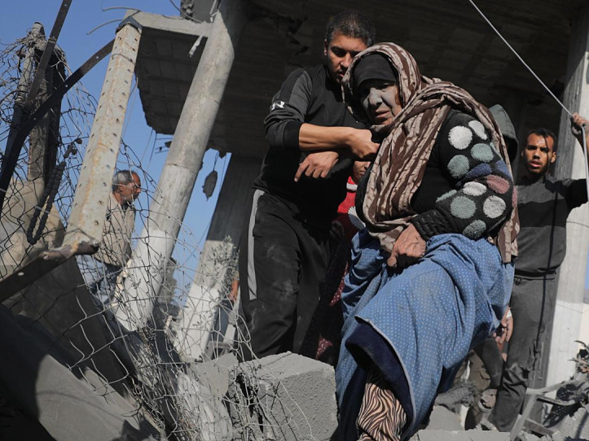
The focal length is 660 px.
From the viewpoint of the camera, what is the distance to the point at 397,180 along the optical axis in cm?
234

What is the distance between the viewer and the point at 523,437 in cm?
298

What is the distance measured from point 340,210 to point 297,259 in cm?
30

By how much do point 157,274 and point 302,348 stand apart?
0.76m

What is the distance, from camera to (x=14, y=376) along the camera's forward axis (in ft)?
7.62

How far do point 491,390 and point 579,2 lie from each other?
5.04 meters

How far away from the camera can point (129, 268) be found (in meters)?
2.72

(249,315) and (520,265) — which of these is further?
(520,265)

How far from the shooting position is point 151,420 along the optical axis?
8.81 ft

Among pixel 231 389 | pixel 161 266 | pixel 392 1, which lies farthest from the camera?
pixel 392 1

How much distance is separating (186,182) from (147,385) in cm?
575

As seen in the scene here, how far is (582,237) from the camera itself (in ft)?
21.4

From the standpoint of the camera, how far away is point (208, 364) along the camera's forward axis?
2.93m

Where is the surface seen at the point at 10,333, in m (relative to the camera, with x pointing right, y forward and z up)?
(-0.99, 2.41, -0.40)

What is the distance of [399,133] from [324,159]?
0.50 metres

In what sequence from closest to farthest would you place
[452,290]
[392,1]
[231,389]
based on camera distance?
[452,290]
[231,389]
[392,1]

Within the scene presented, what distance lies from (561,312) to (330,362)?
4307 millimetres

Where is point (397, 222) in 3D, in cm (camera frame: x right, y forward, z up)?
(37, 230, -1)

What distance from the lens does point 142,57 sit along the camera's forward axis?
10614 millimetres

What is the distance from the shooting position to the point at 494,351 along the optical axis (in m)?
4.36

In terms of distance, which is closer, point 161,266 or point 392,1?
point 161,266

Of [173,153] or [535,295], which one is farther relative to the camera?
[173,153]

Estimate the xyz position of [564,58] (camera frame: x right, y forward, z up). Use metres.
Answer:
(3.58, 8.55, 2.16)
